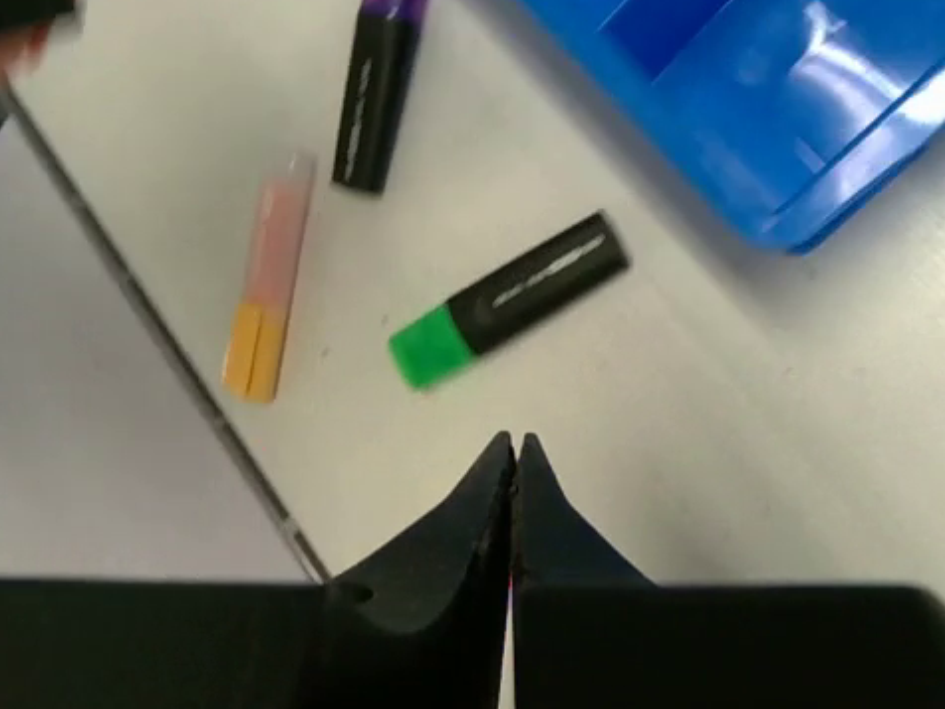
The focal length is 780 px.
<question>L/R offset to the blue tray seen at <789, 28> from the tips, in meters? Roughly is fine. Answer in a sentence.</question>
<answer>For the fingers to line up with the blue tray seen at <789, 28>, the hand should shift 0.09 m right.</answer>
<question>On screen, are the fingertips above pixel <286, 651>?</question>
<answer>Yes.</answer>
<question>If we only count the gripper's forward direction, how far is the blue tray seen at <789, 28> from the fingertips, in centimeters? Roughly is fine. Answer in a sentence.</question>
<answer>Counting only the direction the gripper points, the blue tray seen at <789, 28> is ahead of the jaw tips by 18 cm.</answer>
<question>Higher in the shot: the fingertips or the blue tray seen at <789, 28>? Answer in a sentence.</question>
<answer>In the shot, the blue tray seen at <789, 28> appears higher than the fingertips.</answer>
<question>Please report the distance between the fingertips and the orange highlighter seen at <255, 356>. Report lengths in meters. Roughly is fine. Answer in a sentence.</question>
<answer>The orange highlighter seen at <255, 356> sits 0.24 m from the gripper's fingertips.</answer>
